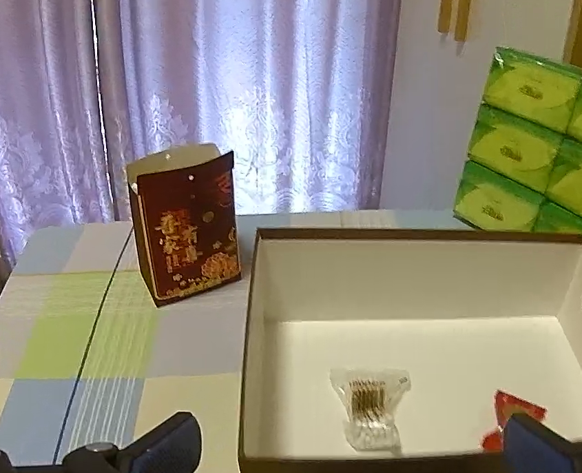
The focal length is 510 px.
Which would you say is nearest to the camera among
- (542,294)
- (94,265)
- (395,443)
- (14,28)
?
(395,443)

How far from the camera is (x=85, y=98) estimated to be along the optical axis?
1360mm

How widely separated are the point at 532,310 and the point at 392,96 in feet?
3.373

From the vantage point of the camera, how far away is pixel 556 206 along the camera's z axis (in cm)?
58.4

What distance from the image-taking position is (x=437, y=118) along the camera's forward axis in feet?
3.756

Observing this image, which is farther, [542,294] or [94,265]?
[94,265]

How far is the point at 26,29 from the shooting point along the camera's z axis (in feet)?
4.085

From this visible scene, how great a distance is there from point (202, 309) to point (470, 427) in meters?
0.312

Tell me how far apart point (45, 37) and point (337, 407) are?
1.317 metres

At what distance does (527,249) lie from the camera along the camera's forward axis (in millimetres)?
487

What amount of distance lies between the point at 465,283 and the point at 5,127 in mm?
1435

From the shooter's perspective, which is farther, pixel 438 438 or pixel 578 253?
pixel 578 253

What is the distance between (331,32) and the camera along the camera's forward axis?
1.365 m

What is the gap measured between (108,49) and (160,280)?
1.026 meters

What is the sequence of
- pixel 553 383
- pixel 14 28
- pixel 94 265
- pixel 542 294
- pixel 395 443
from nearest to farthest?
pixel 395 443 → pixel 553 383 → pixel 542 294 → pixel 94 265 → pixel 14 28

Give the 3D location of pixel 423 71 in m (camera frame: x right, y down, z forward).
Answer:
(0.317, -0.415, 1.199)

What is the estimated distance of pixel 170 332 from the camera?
0.534 metres

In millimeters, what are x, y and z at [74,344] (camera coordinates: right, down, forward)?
(-238, 110, 515)

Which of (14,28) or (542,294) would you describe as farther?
(14,28)

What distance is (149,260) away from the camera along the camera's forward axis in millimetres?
525

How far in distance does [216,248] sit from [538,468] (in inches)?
18.70

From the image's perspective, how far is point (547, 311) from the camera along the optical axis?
53.5 centimetres

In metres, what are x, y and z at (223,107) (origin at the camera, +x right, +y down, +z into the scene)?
(-0.205, -0.386, 1.494)
